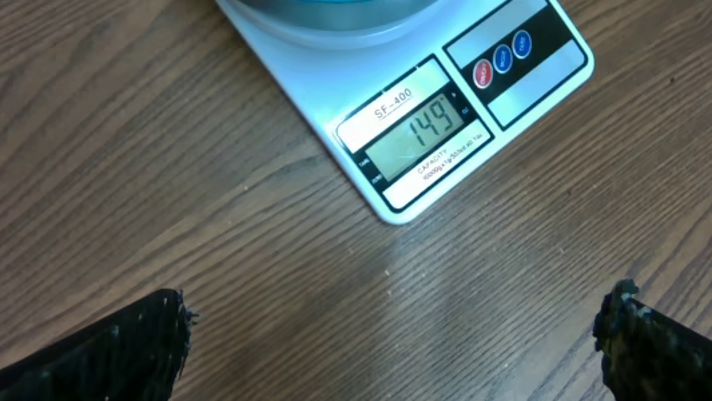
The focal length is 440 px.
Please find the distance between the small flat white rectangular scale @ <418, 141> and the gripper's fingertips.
Around 0.138 m to the small flat white rectangular scale @ <418, 141>.

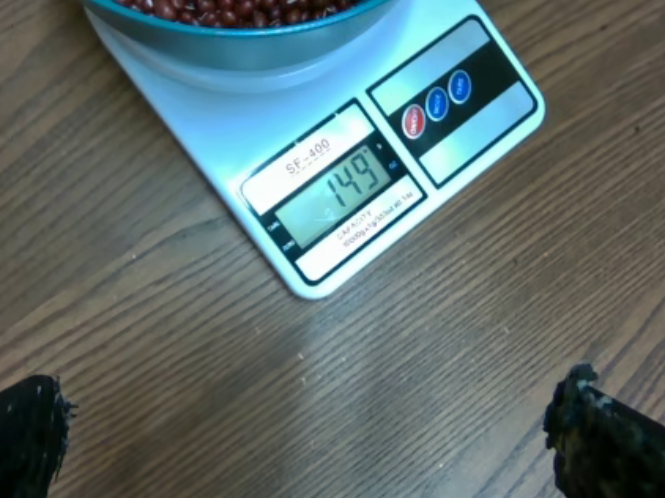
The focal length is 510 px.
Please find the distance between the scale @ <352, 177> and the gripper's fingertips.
Around 0.144 m to the scale @ <352, 177>.

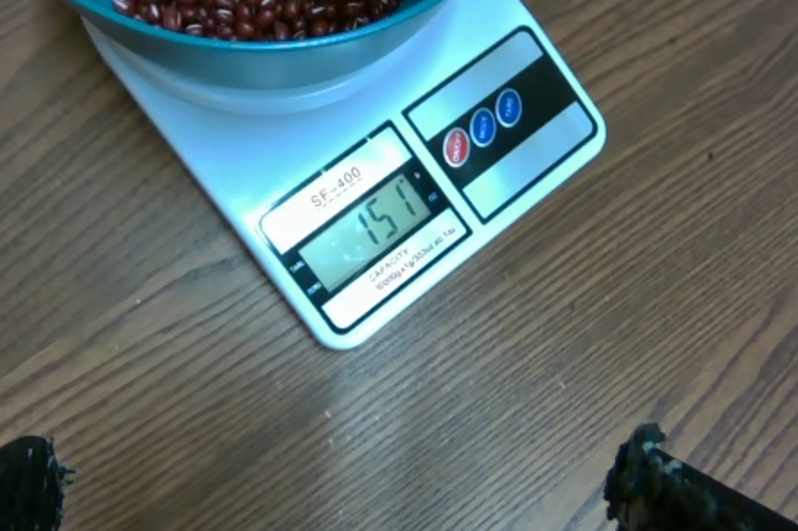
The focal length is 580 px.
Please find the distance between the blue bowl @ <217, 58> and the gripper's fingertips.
Around 0.109 m to the blue bowl @ <217, 58>.

